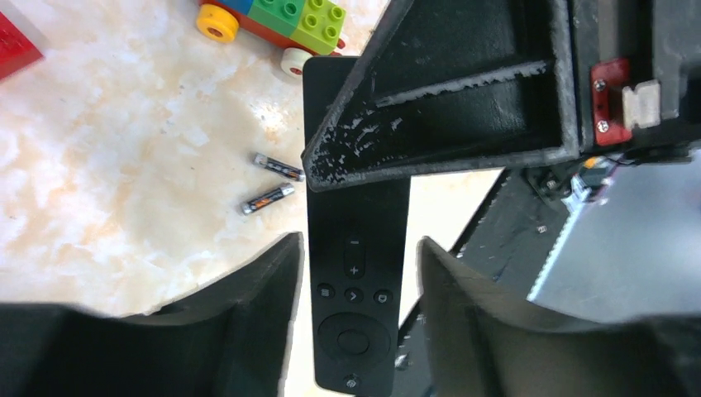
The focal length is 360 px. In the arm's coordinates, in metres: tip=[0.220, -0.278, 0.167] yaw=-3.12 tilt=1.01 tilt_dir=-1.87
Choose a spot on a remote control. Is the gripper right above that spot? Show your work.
Remote control: pixel (356, 215)
Going straight down, the gripper lands at: (356, 244)
Gap right in the picture ≈ -0.006 m
Gap up in the picture ≈ 0.012 m
Picture right, in the arm's axes = (cos(yaw), sin(yaw)) = (cos(-3.12), sin(-3.12)) = (-1.000, -0.022)
Picture up, in the arm's axes = (-sin(yaw), cos(yaw)) = (0.022, -1.000)
Move = gap right × picture right + gap up × picture up = -0.006 × (-1.000, -0.022) + 0.012 × (0.022, -1.000) = (0.006, -0.012) m
New position = tip + move = (0.220, -0.278) + (0.006, -0.012) = (0.226, -0.290) m
Distance to move = √(0.006² + (-0.012)²) = 0.013 m
Lined up (within 0.02 m)? 0.013 < 0.02, so yes
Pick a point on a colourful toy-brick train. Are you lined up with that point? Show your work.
Colourful toy-brick train: pixel (298, 24)
Going straight down, the gripper lands at: (356, 244)
Gap right in the picture ≈ 0.003 m
Gap up in the picture ≈ 0.148 m
Picture right, in the arm's axes = (cos(yaw), sin(yaw)) = (cos(-3.12), sin(-3.12)) = (-1.000, -0.022)
Picture up, in the arm's axes = (-sin(yaw), cos(yaw)) = (0.022, -1.000)
Move = gap right × picture right + gap up × picture up = 0.003 × (-1.000, -0.022) + 0.148 × (0.022, -1.000) = (0.000, -0.148) m
New position = tip + move = (0.220, -0.278) + (0.000, -0.148) = (0.220, -0.426) m
Distance to move = √(0.000² + (-0.148)²) = 0.148 m
Lined up (within 0.02 m)? 0.148 ≥ 0.02, so no
